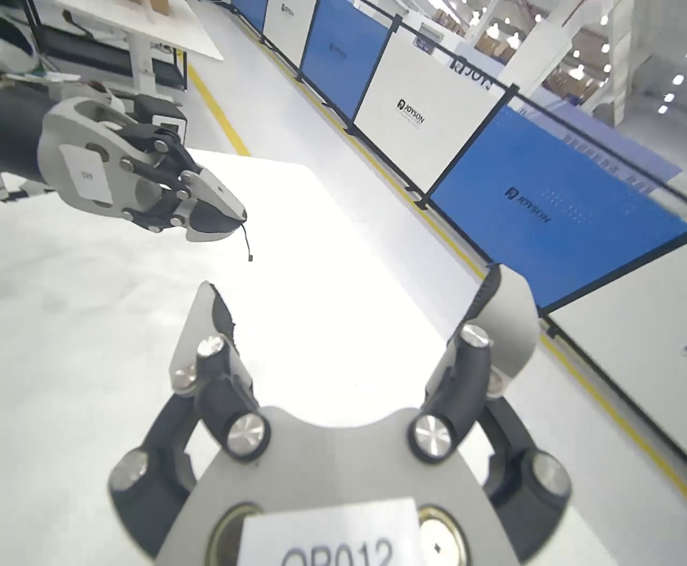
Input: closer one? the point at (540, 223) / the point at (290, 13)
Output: point at (540, 223)
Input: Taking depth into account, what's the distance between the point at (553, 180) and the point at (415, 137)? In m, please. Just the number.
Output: 1.21
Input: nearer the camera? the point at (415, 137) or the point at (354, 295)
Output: point at (354, 295)
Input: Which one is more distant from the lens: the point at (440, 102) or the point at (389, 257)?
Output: point at (440, 102)
